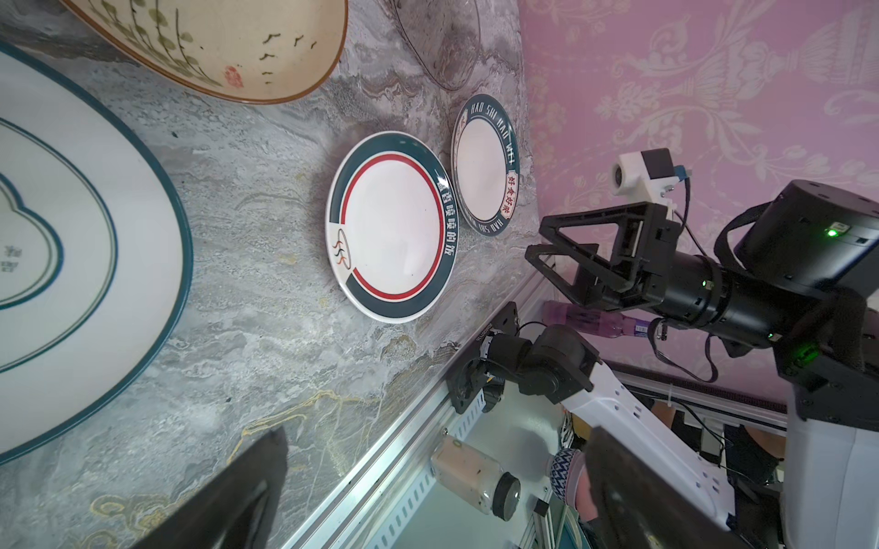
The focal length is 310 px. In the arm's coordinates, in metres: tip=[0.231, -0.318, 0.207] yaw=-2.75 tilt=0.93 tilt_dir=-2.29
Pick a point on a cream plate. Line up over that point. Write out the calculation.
Cream plate: pixel (483, 140)
Going straight down, the gripper lands at: (225, 327)
Gap right in the picture: about 0.332 m
Gap up in the picture: about 0.188 m
Picture right, in the arm's axes = (cos(yaw), sin(yaw)) = (cos(-2.75), sin(-2.75)) = (-0.924, -0.382)
Picture up, in the arm's axes = (-sin(yaw), cos(yaw)) = (0.382, -0.924)
Move = gap right * picture right + gap up * picture up = 0.332 * (-0.924, -0.382) + 0.188 * (0.382, -0.924) = (-0.235, -0.301) m
Goal = tip + move = (0.231, -0.318) + (-0.235, -0.301) = (-0.004, -0.619) m
Distance to move = sqrt((-0.235)^2 + (-0.301)^2) = 0.382 m
Already lined up (within 0.02 m)? 0.382 >= 0.02, so no
